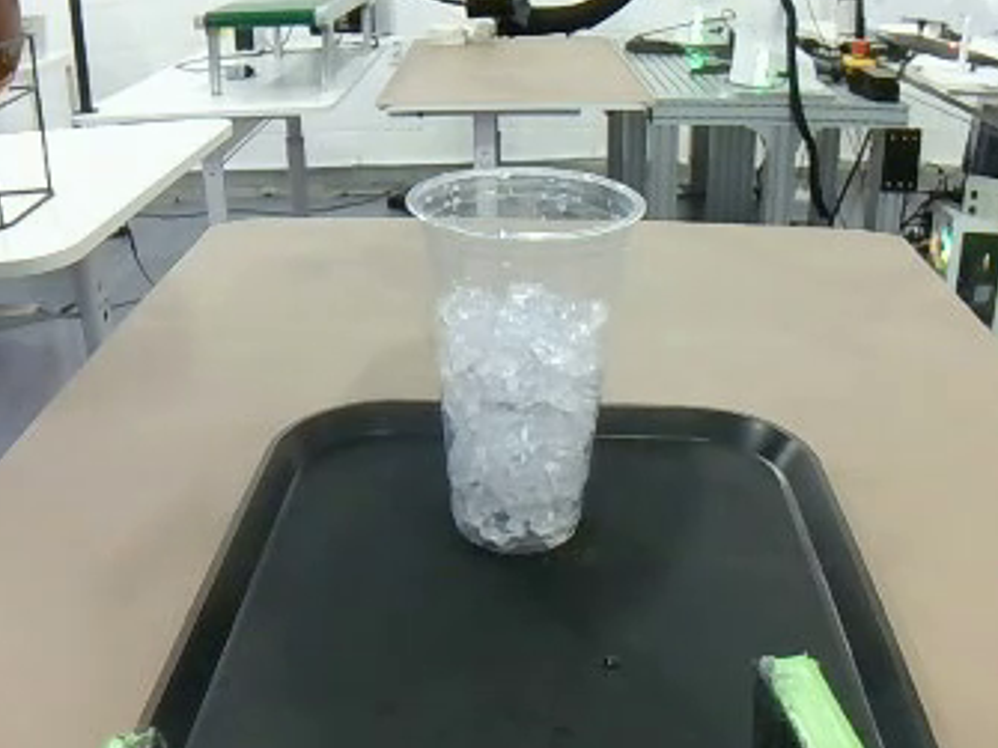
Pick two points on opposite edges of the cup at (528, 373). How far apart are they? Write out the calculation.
True size ≈ 16.1 cm
Endpoints: (528, 168), (528, 552)
Size in the image = 552 − 168 = 384 px
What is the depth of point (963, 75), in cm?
218.2
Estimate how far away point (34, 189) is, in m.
1.040
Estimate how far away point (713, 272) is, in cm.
76.1
